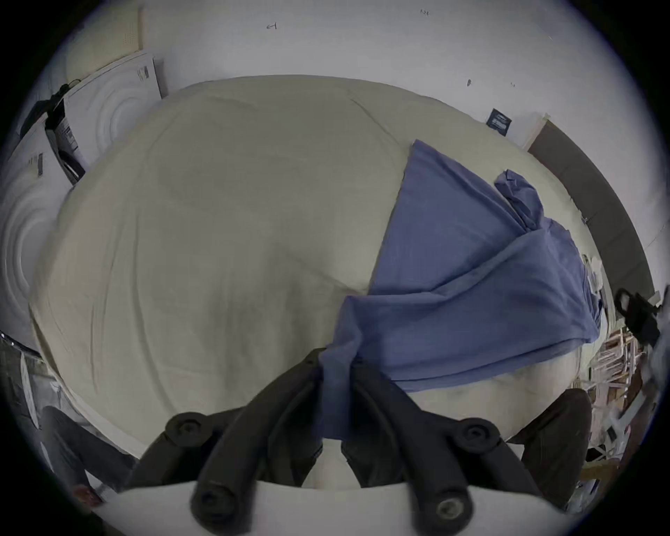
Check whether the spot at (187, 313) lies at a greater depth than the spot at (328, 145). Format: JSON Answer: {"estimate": false}
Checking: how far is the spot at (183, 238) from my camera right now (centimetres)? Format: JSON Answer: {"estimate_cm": 14.7}
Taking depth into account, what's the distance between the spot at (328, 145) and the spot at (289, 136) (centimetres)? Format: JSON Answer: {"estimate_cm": 5.8}
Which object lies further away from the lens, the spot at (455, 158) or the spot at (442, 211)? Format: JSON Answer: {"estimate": "spot at (455, 158)"}
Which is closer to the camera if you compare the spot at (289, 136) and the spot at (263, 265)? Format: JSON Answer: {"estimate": "spot at (263, 265)"}
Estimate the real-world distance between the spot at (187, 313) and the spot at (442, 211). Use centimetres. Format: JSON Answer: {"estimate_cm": 27.1}
